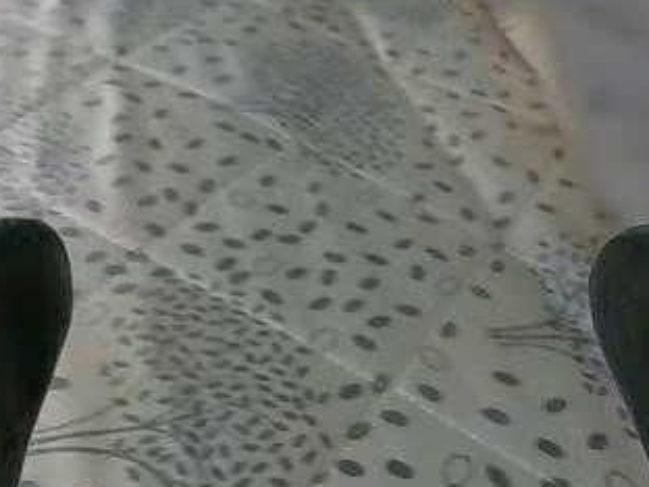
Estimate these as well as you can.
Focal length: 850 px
Operator: does the spot at (152, 157) sit further than 30 inches away from the lens
a) Yes
b) No
Robot: b
Operator: So how far away from us is the spot at (288, 94) in this picture?
a) 16 inches
b) 75 inches
c) 165 inches
d) 34 inches
Robot: a
Operator: Which has more distance from the camera: the spot at (518, 5) or the spot at (134, 254)?
a) the spot at (134, 254)
b) the spot at (518, 5)
Robot: b
Operator: Estimate depth: the spot at (487, 55).
a) 18 inches
b) 45 inches
c) 28 inches
d) 11 inches
Robot: a
Operator: For this image, determine the depth of the spot at (192, 259).
a) 12 inches
b) 18 inches
Robot: a
Operator: Tell me the distance from the viewpoint to the spot at (390, 263).
a) 25 inches
b) 6 inches
c) 13 inches
d) 48 inches
Robot: c
